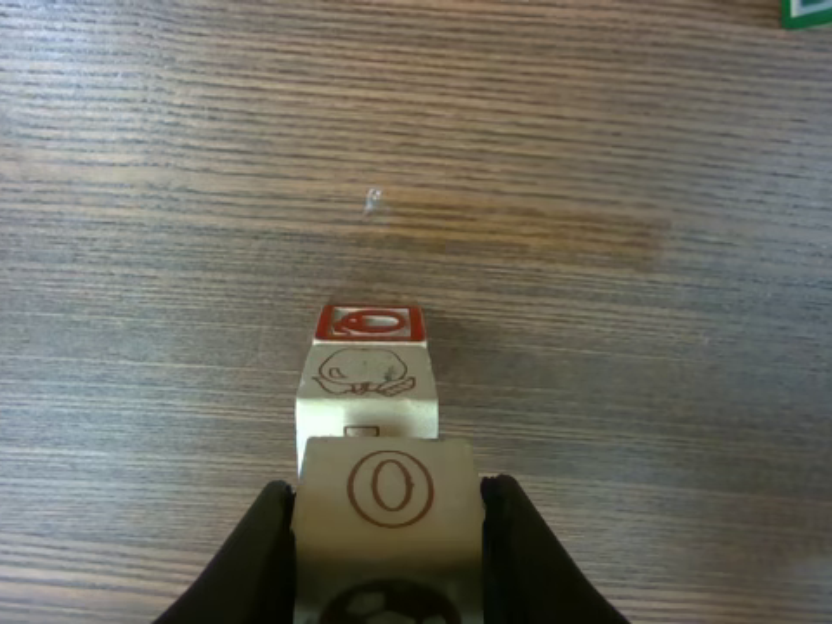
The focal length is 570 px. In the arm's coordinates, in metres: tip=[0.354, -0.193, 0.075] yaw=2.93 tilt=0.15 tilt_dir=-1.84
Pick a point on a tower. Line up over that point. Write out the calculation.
Tower: pixel (370, 371)
Where the gripper would land: (387, 512)
Offset right in the image ≈ -0.004 m
Offset up in the image ≈ 0.009 m
Image right, in the arm's axes = (cos(yaw), sin(yaw)) = (cos(2.93), sin(2.93)) = (-0.978, 0.210)
Image up, in the arm's axes = (-sin(yaw), cos(yaw)) = (-0.210, -0.978)
Move = offset right * image right + offset up * image up = -0.004 * (-0.978, 0.210) + 0.009 * (-0.210, -0.978) = (0.002, -0.010) m
New position = tip + move = (0.354, -0.193) + (0.002, -0.010) = (0.356, -0.203) m
Length of the move = sqrt(0.002^2 + (-0.010)^2) = 0.010 m
Lined up before the move (within 0.02 m)? 0.010 < 0.02, so yes
